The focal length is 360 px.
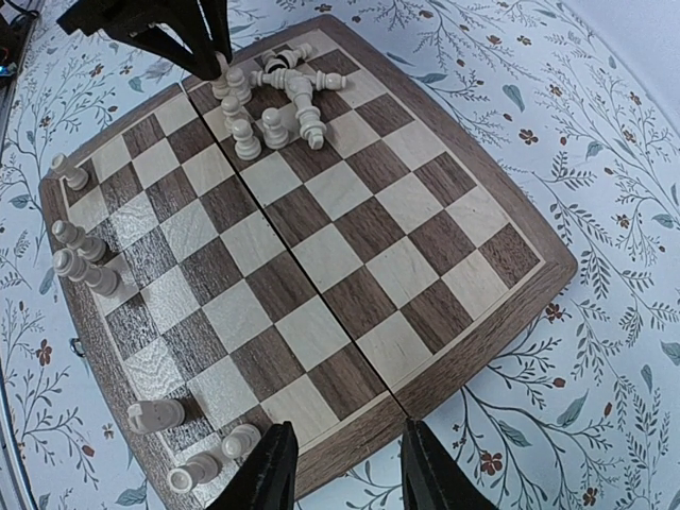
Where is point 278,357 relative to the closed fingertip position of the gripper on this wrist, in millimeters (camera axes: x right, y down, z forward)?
(-34, 2, 86)

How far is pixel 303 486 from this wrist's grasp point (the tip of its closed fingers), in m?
0.09

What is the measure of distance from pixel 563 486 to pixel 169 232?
0.990ft

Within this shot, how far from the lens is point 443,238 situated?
0.20 meters

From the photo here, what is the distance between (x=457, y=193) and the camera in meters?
0.21

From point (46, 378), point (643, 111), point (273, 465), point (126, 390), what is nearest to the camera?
point (273, 465)

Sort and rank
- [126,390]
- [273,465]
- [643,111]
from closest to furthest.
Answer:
[273,465] → [126,390] → [643,111]

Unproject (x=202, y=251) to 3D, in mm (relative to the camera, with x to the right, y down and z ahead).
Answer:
(-80, -1, 198)

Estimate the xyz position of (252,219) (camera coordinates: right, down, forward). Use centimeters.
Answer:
(-5.2, -1.9, 20.4)

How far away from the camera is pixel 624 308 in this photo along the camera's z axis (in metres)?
0.21

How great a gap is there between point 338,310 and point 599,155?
0.872 ft

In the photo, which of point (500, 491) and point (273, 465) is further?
point (500, 491)

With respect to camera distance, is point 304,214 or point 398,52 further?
point 398,52

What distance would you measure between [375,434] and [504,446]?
89mm

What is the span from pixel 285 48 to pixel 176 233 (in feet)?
0.55

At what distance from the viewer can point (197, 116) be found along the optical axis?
0.757ft

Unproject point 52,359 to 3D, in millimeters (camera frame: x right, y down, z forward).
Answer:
(-210, 78, 197)

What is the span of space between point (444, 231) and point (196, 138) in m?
0.17

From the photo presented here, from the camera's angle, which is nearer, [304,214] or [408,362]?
[408,362]

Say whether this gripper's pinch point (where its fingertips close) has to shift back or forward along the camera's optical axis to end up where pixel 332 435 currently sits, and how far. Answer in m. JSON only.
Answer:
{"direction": "forward", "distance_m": 0.073}

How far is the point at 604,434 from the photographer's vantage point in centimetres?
18.3

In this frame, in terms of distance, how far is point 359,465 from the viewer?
0.18m

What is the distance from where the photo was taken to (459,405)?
19.4 centimetres

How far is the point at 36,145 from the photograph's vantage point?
26.1 cm

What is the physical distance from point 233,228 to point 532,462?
0.23 m

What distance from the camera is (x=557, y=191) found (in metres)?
0.24

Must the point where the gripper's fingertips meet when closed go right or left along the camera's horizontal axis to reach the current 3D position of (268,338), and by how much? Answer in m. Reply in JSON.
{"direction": "left", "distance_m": 0.040}
